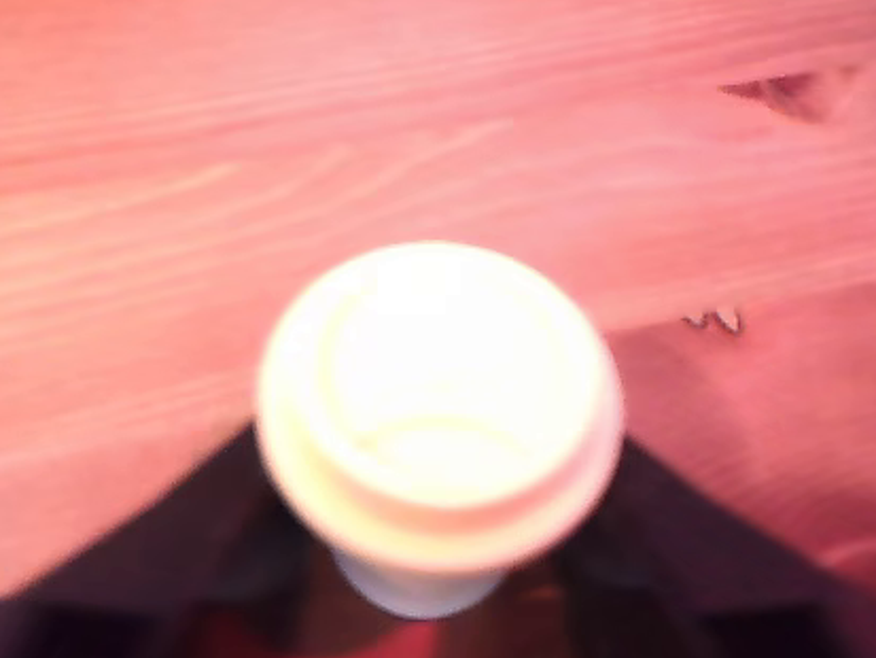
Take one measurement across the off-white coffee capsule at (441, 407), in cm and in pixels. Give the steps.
Actual size ≈ 3.4 cm
Opposite edges: (302, 520), (573, 302)
Size in pixels = √((573 − 302)² + (520 − 302)²) = 348 px
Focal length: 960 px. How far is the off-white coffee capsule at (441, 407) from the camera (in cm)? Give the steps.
Depth = focal length × actual size ÷ size in pixels = 960 × 3.4 ÷ 348 = 9.4 cm
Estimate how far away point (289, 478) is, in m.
0.09
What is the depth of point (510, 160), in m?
0.17
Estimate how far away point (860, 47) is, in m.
0.20
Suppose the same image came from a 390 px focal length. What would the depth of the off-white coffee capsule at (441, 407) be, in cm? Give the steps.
Depth = focal length × actual size ÷ size in pixels = 390 × 3.4 ÷ 348 = 3.8 cm
